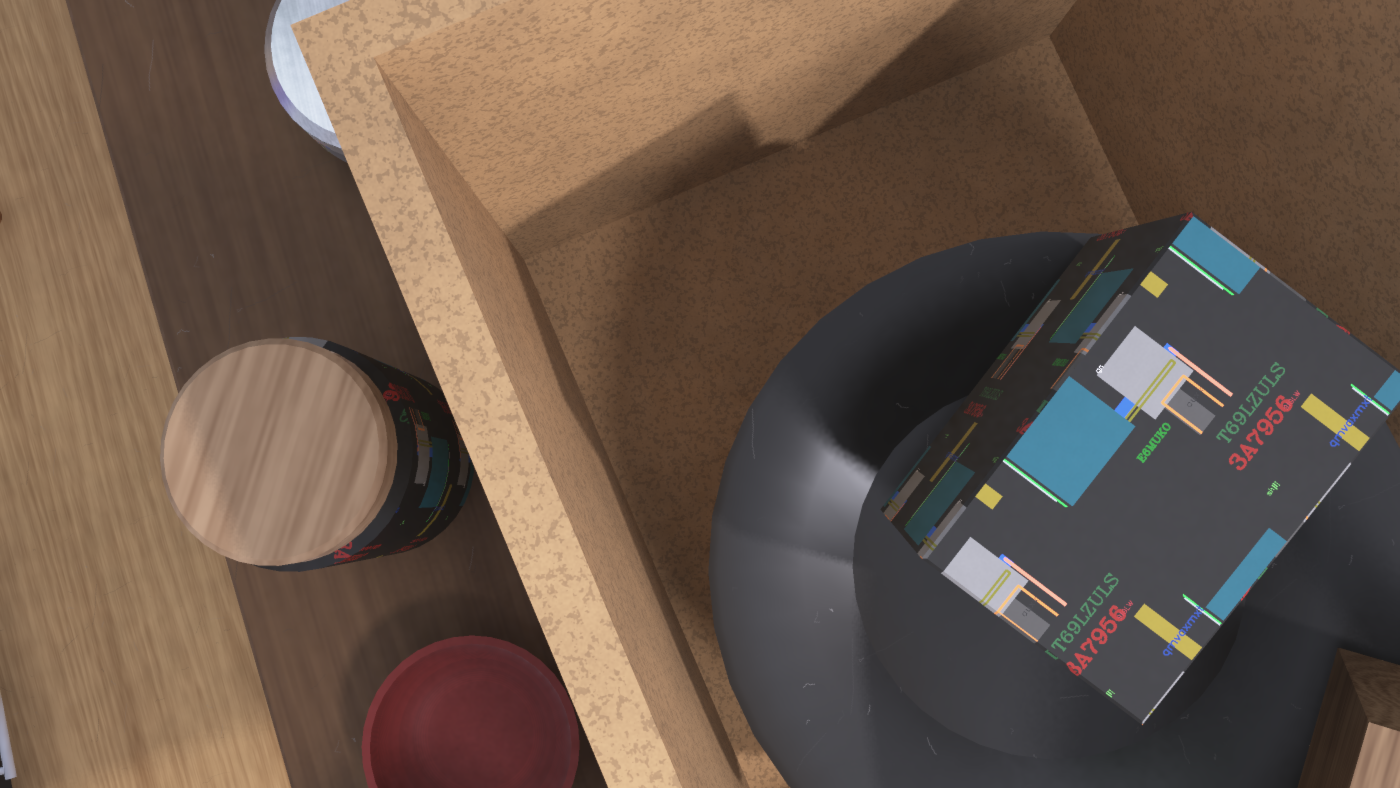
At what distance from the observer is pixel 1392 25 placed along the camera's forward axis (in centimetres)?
29.1

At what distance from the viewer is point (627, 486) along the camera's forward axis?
459 millimetres

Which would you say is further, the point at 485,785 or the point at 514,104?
the point at 485,785

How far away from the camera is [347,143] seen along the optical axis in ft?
0.82

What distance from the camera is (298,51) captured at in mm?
442

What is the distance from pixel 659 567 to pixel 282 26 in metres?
0.25

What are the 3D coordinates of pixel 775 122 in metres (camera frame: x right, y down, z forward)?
(0.028, -0.100, 0.429)

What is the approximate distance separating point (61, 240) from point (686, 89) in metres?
1.28

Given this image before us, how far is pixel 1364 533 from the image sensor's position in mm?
333

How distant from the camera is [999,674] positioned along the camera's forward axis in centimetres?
36.5

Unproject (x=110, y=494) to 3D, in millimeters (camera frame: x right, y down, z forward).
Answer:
(-688, 117, 1359)

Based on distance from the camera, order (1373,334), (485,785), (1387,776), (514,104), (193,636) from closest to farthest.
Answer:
(1387,776) → (514,104) → (1373,334) → (485,785) → (193,636)

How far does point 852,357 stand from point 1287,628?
0.15m

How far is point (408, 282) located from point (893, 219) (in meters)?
0.27

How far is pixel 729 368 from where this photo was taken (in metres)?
0.46

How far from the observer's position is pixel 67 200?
4.558 feet

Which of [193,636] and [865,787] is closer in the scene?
[865,787]

